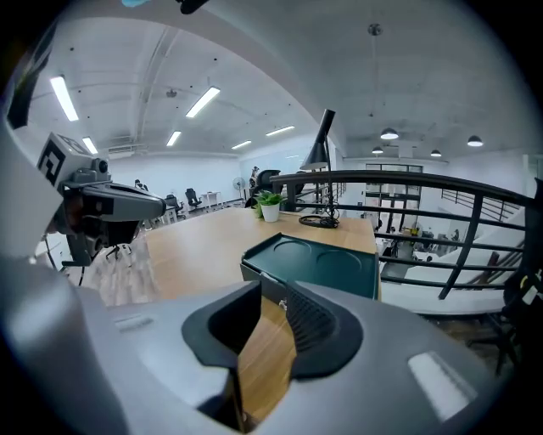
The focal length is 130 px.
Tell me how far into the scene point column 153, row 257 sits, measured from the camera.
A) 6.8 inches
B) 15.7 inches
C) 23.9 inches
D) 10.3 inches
B
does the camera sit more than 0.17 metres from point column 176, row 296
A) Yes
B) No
A
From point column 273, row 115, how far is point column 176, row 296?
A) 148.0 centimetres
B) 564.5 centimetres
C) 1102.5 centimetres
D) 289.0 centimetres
B
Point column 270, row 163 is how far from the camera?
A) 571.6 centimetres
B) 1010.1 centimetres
A
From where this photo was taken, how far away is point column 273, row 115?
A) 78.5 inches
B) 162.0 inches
B
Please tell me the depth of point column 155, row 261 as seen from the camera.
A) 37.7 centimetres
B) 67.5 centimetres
A
